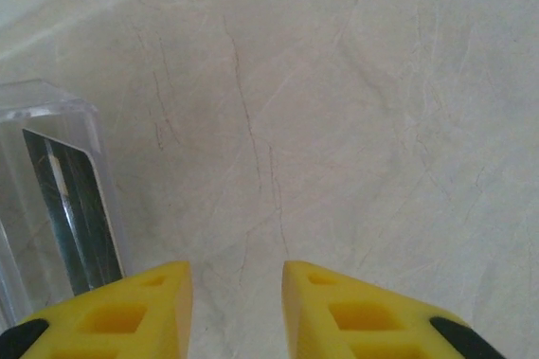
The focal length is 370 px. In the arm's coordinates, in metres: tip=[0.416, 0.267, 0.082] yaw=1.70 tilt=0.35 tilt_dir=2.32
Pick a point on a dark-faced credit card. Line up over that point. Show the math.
Dark-faced credit card: at (74, 216)
Going straight down, the gripper lands at: (192, 188)
Offset right in the picture ~ -0.045 m
Offset up in the picture ~ -0.003 m
Picture right, in the arm's axes = (cos(yaw), sin(yaw)) = (cos(1.70), sin(1.70)) = (-0.129, 0.992)
Picture up, in the arm's axes = (-sin(yaw), cos(yaw)) = (-0.992, -0.129)
Move = offset right * picture right + offset up * picture up = -0.045 * (-0.129, 0.992) + (-0.003) * (-0.992, -0.129) = (0.009, -0.044) m
Target = tip + move = (0.416, 0.267) + (0.009, -0.044) = (0.425, 0.223) m
Length of the move = sqrt(0.009**2 + (-0.044)**2) = 0.045 m
Lined up before the move (within 0.02 m)? 0.045 >= 0.02, so no
